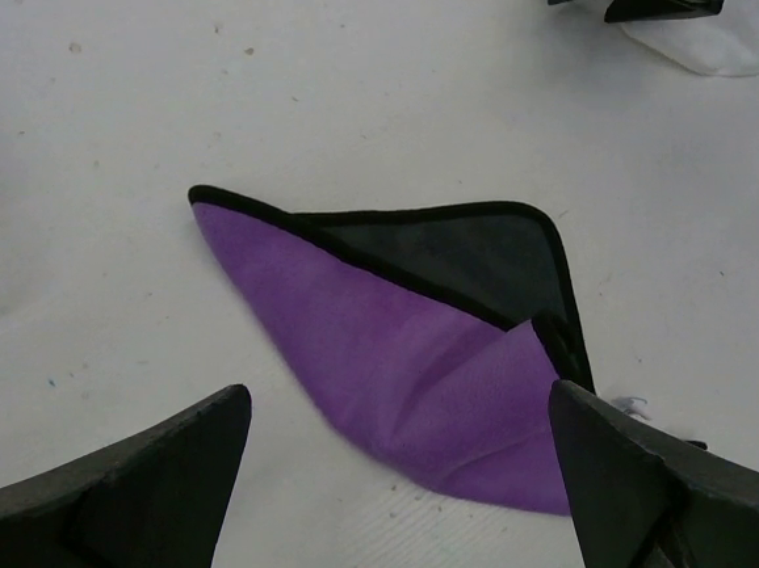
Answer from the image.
Is the purple cloth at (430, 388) positioned less than 30 cm from the arm's fingertips?
Answer: yes
